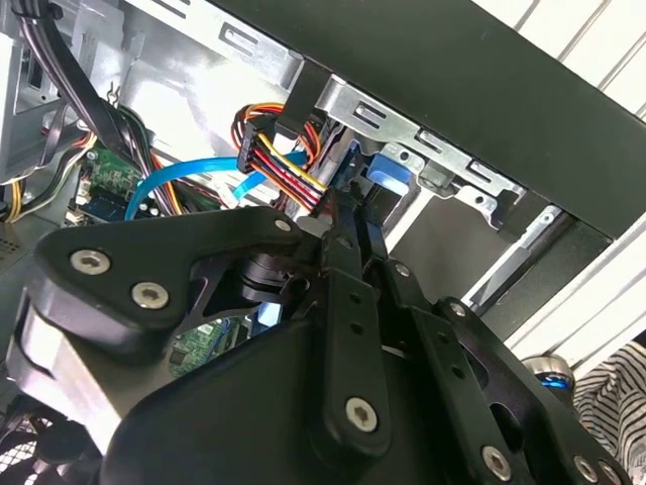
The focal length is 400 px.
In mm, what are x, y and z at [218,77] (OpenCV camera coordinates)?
(-74, -118, 289)

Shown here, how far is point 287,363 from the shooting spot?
7.5cm

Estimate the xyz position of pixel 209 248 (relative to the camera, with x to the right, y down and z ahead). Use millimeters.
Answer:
(-25, 2, 88)

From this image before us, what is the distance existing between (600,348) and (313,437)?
45.9 cm

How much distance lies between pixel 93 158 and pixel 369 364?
0.305m

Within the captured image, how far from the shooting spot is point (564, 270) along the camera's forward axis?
15.5 cm

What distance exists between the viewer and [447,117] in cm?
12.8

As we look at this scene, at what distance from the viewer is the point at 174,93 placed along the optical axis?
0.296 metres

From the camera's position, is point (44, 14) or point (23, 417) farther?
point (23, 417)

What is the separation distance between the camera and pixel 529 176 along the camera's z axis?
13.6 centimetres

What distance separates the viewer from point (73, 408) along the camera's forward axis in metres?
0.071

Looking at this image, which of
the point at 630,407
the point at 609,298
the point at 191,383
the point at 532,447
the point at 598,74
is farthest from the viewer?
the point at 630,407

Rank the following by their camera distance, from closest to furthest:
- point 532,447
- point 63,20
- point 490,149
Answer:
point 532,447 < point 490,149 < point 63,20

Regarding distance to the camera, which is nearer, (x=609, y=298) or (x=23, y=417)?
(x=23, y=417)

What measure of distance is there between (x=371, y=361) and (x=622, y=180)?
12.0 centimetres

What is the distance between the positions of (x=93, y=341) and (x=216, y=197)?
0.732 feet

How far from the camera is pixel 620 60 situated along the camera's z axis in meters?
0.279

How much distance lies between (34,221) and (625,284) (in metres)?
0.532

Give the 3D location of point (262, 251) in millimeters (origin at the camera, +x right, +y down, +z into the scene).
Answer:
(-15, 3, 102)

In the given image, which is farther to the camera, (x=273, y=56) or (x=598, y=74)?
(x=598, y=74)

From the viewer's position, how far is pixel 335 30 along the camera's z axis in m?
0.117

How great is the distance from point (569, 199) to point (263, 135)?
11.6 centimetres

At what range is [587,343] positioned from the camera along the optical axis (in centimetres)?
40.7
